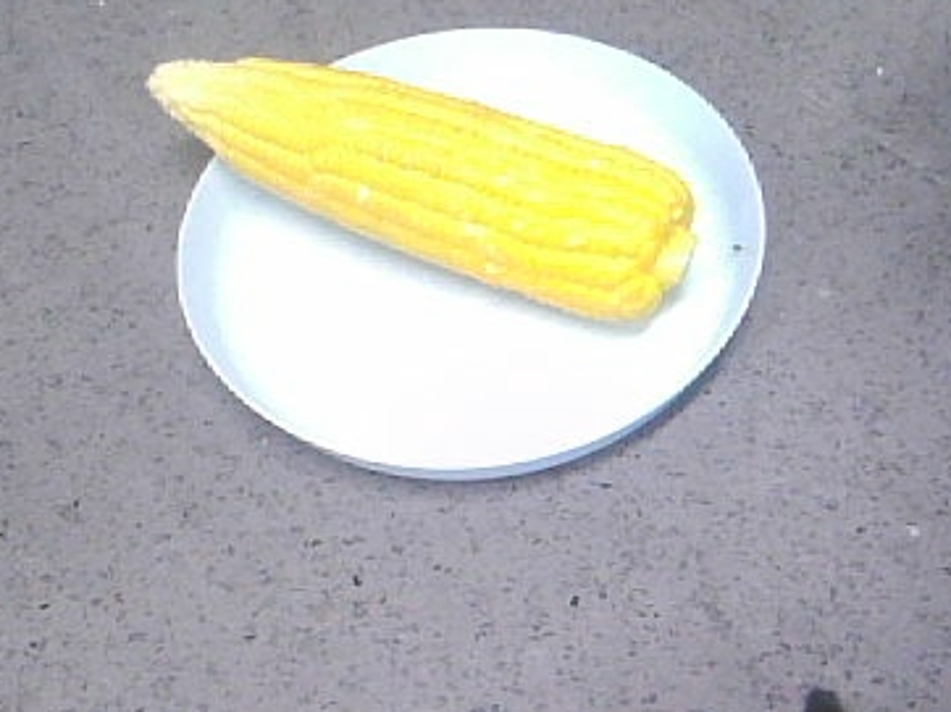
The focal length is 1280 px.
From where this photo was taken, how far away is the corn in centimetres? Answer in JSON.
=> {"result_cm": 37.8}
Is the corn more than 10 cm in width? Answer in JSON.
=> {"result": false}
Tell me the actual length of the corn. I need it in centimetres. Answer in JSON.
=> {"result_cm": 18.5}
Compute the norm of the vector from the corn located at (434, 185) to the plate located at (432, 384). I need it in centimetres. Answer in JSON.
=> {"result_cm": 5.8}
